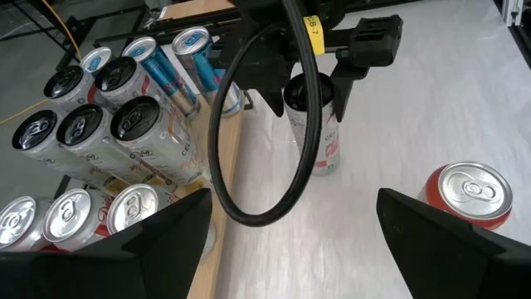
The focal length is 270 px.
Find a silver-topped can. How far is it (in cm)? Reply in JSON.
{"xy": [75, 225], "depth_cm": 26.1}
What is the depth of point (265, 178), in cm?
42.4
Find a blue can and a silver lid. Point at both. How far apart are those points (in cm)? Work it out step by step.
Blue can: pixel (143, 50), depth ≈ 35.5 cm
Silver lid: pixel (474, 188), depth ≈ 22.9 cm
Offset across the image ≈ 38.3 cm
Depth offset = 35.5 − 22.9 = 12.6 cm
Straight-line distance = √(offset across the image² + depth offset²) = √(38.3² + 12.6²) = 40.3 cm
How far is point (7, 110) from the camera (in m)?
2.376
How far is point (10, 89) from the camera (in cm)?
254.2
